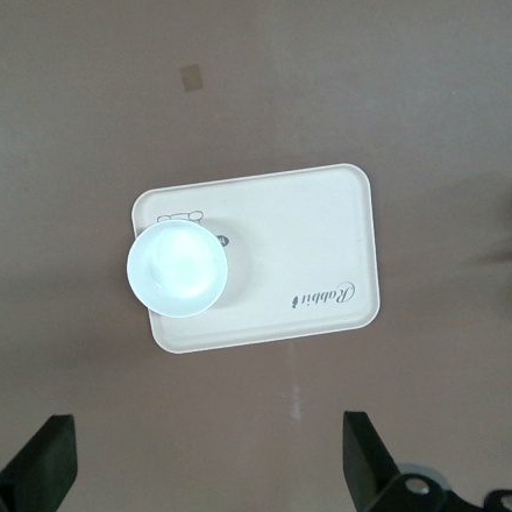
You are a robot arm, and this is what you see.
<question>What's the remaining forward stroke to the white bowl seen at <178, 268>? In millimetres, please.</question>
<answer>approx. 416 millimetres</answer>
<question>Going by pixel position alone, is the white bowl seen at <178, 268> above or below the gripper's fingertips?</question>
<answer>above</answer>
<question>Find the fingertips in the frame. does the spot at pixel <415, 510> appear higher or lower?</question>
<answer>lower</answer>
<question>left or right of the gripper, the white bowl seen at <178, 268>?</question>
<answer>left</answer>
